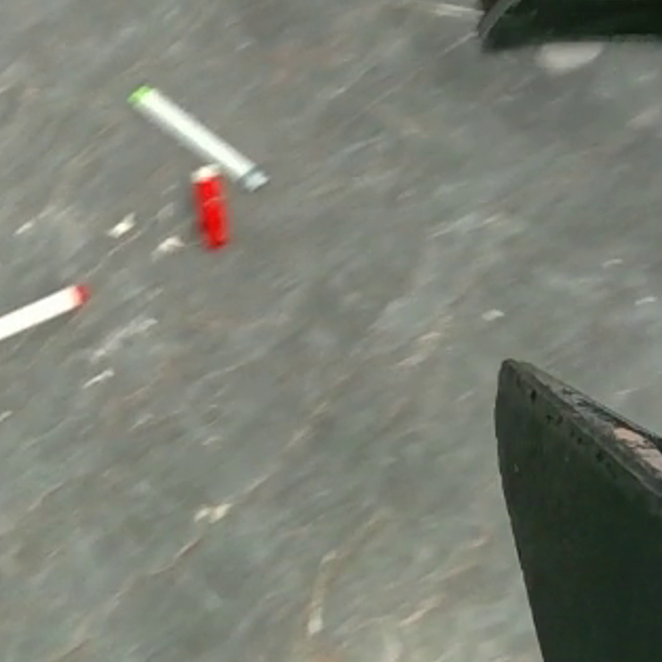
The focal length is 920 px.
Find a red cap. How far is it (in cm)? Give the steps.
Position in the image: (207, 207)
Opposite edges: (206, 167), (214, 247)
Span in pixels = sqrt((214 - 206)**2 + (247 - 167)**2) = 80 px
Physical span ~ 3.9 cm
Distance from the camera = focal length * physical span / span in pixels = 920 * 3.9 / 80 = 44.9 cm
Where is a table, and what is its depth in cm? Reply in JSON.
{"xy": [344, 291], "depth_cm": 43.7}
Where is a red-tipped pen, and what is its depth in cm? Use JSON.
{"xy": [1, 327], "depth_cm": 40.7}
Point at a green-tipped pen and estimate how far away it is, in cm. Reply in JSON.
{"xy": [197, 138], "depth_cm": 46.0}
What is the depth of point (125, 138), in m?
0.46
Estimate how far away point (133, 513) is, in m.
0.38
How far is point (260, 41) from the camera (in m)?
0.50
